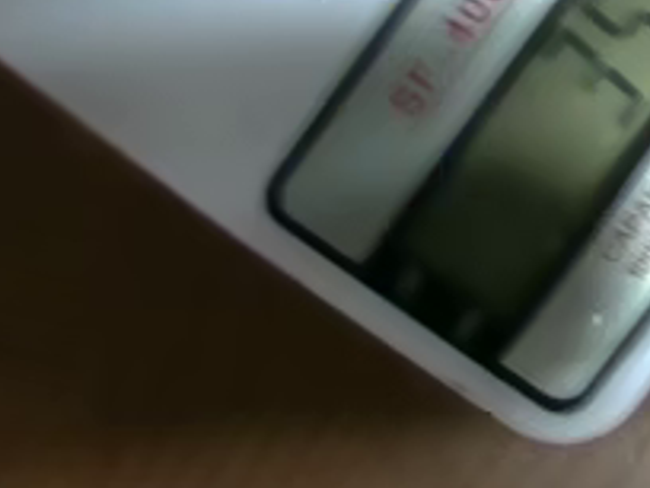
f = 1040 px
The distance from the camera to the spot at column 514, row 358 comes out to 148 millimeters.
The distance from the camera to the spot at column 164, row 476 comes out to 179 millimeters.
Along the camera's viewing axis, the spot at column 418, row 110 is 143 millimeters out.
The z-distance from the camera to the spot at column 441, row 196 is 145 millimeters.
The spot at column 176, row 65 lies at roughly 147 millimeters from the camera.
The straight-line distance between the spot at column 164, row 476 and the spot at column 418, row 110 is 78 millimeters.
